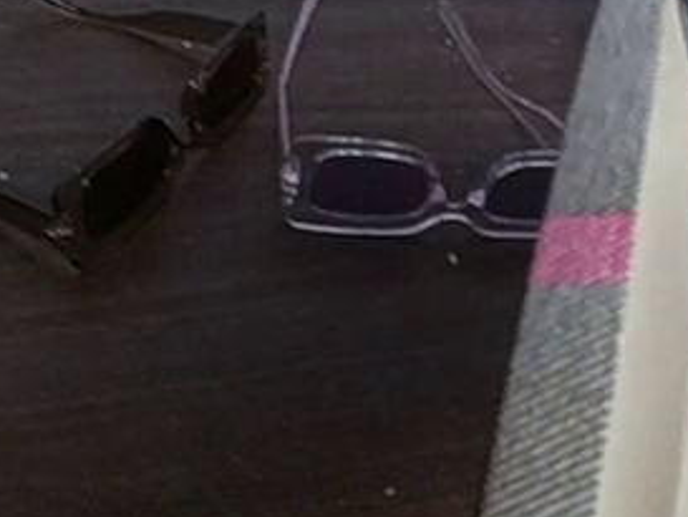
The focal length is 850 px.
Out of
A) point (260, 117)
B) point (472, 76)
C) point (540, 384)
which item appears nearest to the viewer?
point (540, 384)

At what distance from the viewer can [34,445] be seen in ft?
0.93

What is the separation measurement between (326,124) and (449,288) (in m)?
0.11

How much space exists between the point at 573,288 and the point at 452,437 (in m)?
0.23

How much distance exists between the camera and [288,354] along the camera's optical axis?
1.058ft

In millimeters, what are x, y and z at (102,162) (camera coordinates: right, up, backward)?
(-92, 35, -313)

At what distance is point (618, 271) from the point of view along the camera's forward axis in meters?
0.09

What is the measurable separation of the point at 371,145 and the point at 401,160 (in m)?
0.01

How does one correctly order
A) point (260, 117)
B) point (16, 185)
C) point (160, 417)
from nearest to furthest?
point (160, 417) < point (16, 185) < point (260, 117)

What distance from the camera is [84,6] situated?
1.422 ft

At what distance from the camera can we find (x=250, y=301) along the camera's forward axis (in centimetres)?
33.5

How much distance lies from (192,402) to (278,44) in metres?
0.21

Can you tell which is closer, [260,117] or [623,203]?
[623,203]

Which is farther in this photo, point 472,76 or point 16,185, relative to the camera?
point 472,76

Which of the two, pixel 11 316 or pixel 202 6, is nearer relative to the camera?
pixel 11 316

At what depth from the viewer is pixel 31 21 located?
0.42 m

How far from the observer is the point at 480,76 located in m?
0.45

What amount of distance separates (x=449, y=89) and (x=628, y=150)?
0.35 m

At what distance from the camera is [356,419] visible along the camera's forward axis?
1.014 feet

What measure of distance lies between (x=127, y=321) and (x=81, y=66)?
0.15 metres

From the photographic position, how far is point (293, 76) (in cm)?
42.2

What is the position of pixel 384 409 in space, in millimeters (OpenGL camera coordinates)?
(15, -56, -313)

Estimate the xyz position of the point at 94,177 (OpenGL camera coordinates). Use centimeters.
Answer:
(-9.5, 3.0, -31.1)
